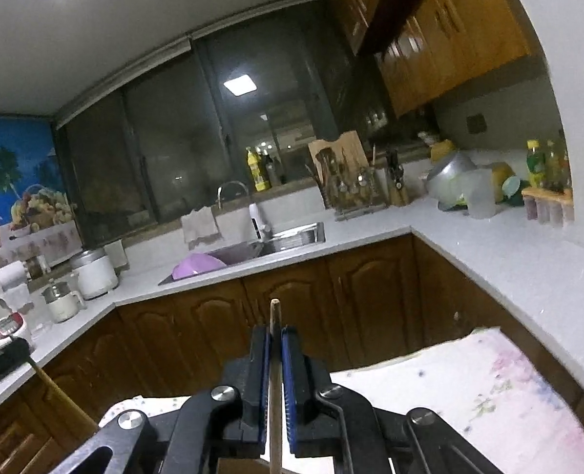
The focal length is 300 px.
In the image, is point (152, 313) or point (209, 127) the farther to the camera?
point (209, 127)

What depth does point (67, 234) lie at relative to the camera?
1.79 metres

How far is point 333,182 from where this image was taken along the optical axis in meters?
1.46

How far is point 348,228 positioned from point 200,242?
0.91m

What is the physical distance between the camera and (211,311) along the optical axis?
4.128 ft

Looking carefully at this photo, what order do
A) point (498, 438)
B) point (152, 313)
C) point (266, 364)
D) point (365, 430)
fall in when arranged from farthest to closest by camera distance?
point (152, 313) → point (498, 438) → point (266, 364) → point (365, 430)

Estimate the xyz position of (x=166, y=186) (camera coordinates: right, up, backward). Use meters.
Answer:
(-0.843, 0.353, -1.895)

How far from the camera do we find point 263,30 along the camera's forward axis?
1.63 meters

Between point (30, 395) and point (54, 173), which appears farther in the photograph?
point (54, 173)

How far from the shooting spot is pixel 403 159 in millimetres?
1553

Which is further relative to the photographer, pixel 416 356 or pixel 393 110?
pixel 393 110

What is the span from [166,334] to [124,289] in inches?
16.41

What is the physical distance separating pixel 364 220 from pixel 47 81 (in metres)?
2.16

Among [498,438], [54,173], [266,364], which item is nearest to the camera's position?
[266,364]

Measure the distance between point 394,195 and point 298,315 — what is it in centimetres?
76.8

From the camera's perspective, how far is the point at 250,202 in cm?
167.0

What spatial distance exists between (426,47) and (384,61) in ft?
1.81

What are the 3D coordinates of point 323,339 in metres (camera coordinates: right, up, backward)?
(0.140, -0.438, -1.246)

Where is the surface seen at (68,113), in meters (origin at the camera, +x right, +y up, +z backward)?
(-1.743, 1.030, -1.751)

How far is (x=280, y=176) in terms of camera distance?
174.5 cm

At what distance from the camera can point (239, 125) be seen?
177.8cm

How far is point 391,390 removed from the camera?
403 millimetres

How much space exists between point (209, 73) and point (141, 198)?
98.4cm
